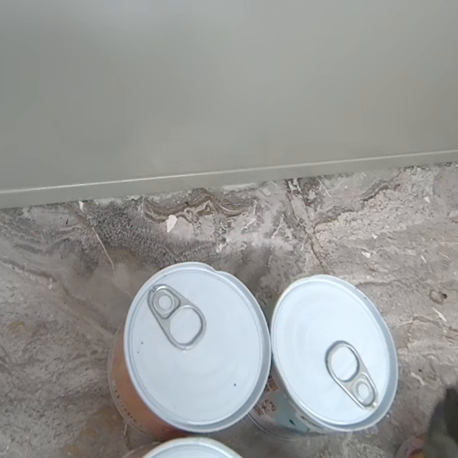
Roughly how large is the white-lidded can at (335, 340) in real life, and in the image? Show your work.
True size ≈ 7.8 cm
Edges: (316, 432), (348, 283)
Size in the image = √((348 − 316)² + (432 − 283)²) = 152 px
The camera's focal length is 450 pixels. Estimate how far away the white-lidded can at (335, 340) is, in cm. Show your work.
Distance from the camera = focal length × true size ÷ size in the image = 450 × 7.8 ÷ 152 = 23.1 cm
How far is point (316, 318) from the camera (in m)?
0.25
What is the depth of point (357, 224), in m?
0.37
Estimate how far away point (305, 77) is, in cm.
25.2
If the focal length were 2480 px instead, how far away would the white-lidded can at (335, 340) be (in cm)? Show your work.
Distance from the camera = focal length × true size ÷ size in the image = 2480 × 7.8 ÷ 152 = 127.3 cm
